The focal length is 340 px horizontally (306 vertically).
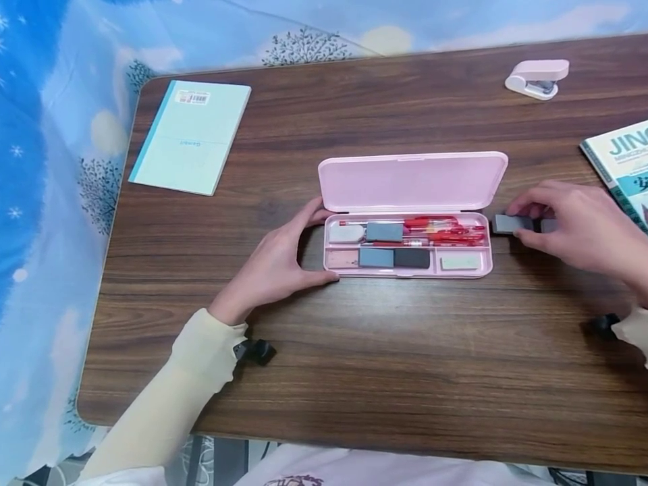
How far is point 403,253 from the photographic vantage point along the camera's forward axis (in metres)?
0.429

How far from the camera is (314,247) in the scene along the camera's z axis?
45.3 centimetres

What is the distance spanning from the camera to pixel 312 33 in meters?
0.503

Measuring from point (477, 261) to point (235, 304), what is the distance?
11.47 inches

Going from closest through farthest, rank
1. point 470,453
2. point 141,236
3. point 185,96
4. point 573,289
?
point 470,453
point 573,289
point 141,236
point 185,96

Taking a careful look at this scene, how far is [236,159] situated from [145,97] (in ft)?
0.711

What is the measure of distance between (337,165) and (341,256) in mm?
129

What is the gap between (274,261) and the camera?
365mm

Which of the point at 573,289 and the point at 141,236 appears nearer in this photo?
the point at 573,289

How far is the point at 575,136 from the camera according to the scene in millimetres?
467

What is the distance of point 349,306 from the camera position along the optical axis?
1.406ft

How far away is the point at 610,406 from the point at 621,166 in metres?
0.309

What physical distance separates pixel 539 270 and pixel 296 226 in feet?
0.991

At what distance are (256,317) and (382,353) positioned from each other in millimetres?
167

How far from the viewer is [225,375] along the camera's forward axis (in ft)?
1.184

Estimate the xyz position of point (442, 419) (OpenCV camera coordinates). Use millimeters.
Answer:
(133, 222, 387)

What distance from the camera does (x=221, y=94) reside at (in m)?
0.538

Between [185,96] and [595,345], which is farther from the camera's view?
[185,96]

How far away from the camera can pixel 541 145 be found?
466 mm

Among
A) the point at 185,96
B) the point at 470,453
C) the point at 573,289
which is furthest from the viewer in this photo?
the point at 185,96

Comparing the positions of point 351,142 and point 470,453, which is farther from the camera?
point 351,142

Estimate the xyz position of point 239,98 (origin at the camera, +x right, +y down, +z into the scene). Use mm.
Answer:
(-134, -255, 533)

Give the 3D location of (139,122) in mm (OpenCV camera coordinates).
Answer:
(-301, -219, 539)
